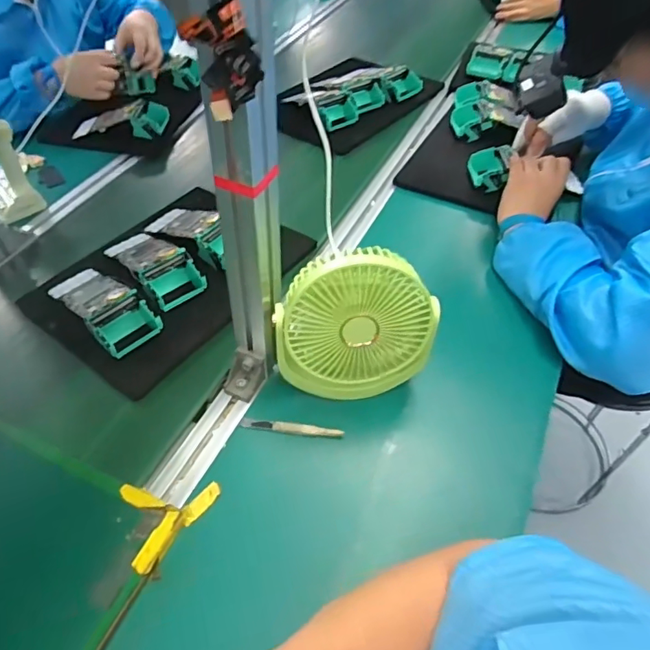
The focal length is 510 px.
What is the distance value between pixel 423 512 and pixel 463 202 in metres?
0.524

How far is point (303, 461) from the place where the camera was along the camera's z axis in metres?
0.533

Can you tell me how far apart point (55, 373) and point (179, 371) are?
0.157 metres

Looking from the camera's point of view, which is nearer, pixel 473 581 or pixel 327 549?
pixel 473 581

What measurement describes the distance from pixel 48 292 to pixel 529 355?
622 millimetres

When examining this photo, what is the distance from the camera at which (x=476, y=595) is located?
32.4 cm

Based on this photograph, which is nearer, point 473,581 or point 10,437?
point 473,581

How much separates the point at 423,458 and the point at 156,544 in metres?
0.282

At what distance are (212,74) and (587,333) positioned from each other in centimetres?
48.3

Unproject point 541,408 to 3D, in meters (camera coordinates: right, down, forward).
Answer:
(0.234, 0.093, 0.581)

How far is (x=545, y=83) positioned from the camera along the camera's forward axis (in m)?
0.687

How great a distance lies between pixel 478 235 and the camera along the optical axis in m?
0.815

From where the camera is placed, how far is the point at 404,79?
1082mm

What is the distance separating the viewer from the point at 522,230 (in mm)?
718

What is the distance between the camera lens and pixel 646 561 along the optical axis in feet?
3.942

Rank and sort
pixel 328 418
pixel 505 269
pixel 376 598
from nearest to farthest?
pixel 376 598 → pixel 328 418 → pixel 505 269

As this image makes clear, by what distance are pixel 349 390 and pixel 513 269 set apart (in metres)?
0.313

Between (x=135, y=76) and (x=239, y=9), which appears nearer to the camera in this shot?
(x=239, y=9)

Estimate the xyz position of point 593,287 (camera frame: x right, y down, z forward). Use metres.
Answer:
(0.300, -0.041, 0.610)

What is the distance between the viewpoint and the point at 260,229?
1.450ft

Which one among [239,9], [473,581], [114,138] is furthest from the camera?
[114,138]

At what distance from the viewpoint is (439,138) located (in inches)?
38.32

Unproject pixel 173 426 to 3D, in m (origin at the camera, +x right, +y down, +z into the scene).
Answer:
(-0.169, 0.114, 0.548)
